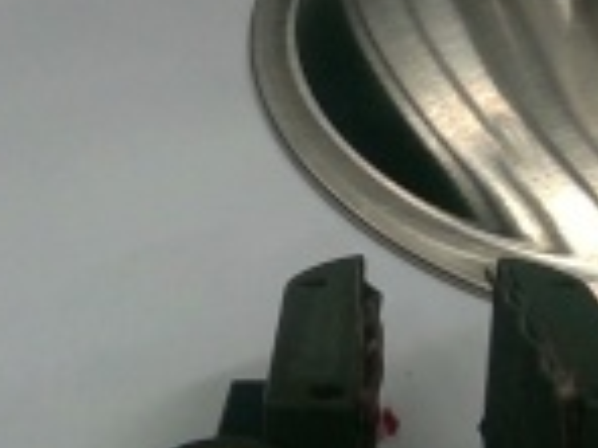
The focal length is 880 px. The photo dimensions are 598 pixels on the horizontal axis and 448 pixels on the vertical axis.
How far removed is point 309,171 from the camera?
0.507 ft

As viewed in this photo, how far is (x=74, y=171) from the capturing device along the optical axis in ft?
0.517

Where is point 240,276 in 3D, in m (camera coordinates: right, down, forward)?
(-0.009, 0.009, 0.142)

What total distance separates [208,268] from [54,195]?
31mm

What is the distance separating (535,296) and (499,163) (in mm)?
68

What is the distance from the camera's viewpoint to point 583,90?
0.162 m

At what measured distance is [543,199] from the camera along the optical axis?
0.147 meters

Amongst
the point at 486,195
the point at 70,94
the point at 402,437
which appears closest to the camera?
the point at 402,437

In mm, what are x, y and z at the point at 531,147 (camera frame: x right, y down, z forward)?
(41, -13, 155)

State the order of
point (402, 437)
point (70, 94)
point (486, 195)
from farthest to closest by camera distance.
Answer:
point (70, 94), point (486, 195), point (402, 437)

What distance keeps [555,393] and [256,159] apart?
0.096 metres

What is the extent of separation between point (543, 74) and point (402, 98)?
27mm

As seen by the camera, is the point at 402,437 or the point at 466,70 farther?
the point at 466,70

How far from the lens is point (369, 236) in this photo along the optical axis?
0.148 metres

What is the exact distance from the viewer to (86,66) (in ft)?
0.578

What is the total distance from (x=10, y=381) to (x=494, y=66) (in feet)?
0.336

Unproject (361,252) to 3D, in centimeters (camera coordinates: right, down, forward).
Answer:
(1.1, 0.5, 14.6)

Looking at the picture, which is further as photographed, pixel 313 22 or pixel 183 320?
pixel 313 22

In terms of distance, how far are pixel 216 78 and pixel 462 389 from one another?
81 millimetres

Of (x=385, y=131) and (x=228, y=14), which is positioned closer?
(x=385, y=131)

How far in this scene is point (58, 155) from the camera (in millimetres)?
160

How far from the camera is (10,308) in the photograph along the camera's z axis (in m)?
0.138

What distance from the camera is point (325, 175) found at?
153 millimetres
